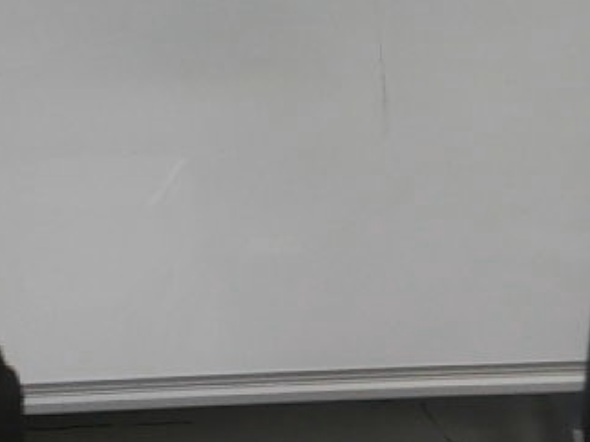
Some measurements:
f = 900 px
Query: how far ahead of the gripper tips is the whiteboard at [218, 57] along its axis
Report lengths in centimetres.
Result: ~24.5 centimetres
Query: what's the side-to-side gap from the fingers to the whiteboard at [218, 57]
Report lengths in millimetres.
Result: Left 34 millimetres
